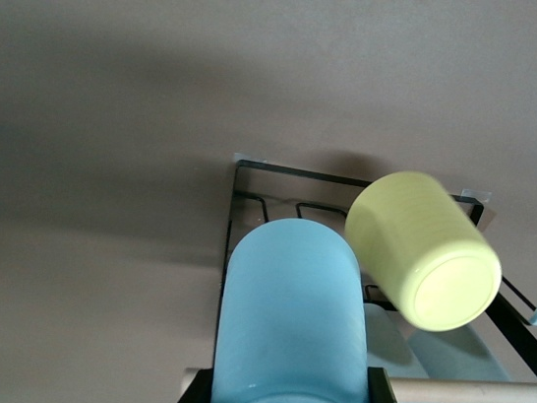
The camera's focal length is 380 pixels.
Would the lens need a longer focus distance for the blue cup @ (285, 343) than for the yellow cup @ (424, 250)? no
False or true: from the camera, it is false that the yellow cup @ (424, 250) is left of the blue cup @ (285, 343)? true
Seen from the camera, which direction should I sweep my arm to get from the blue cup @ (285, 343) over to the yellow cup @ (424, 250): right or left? right
